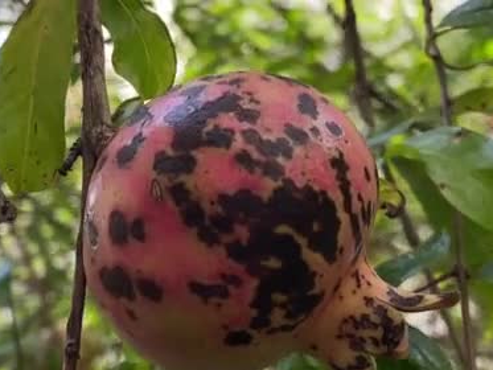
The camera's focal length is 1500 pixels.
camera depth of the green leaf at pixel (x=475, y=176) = 488 mm.
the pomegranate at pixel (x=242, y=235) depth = 363 mm.
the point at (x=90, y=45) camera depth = 422 mm.
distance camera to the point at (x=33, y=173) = 458 mm.
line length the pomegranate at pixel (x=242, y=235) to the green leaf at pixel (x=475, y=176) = 150 mm.
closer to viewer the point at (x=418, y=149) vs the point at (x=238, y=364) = The point at (x=238, y=364).
